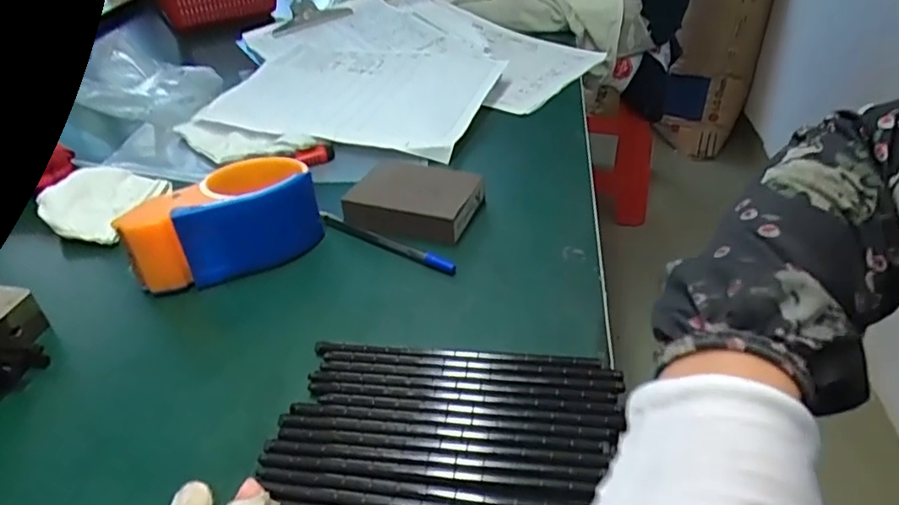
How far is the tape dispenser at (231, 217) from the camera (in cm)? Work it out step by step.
Opposite edges: (127, 254), (315, 191)
True size across the view ≈ 14.7 cm
Apparent size = sqrt((315 - 127)^2 + (254 - 191)^2) = 198 px
Focal length ≈ 590 px
Depth = focal length * true size / apparent size = 590 * 14.7 / 198 = 43.8 cm
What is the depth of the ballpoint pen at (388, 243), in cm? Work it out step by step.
Opposite edges: (320, 216), (456, 271)
True size across the view ≈ 11.3 cm
Apparent size = sqrt((456 - 320)^2 + (271 - 216)^2) = 147 px
Depth = focal length * true size / apparent size = 590 * 11.3 / 147 = 45.4 cm
